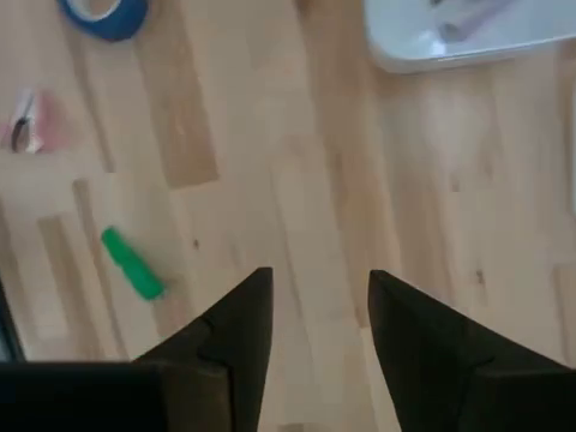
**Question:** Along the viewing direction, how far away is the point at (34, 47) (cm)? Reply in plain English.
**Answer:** Measured from the camera, the point at (34, 47) is 32.9 cm away.

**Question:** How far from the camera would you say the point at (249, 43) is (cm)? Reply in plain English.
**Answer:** The distance from the camera to the point at (249, 43) is 30.8 cm.

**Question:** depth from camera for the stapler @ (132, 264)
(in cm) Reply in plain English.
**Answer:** The distance from the camera to the stapler @ (132, 264) is 33.5 cm.

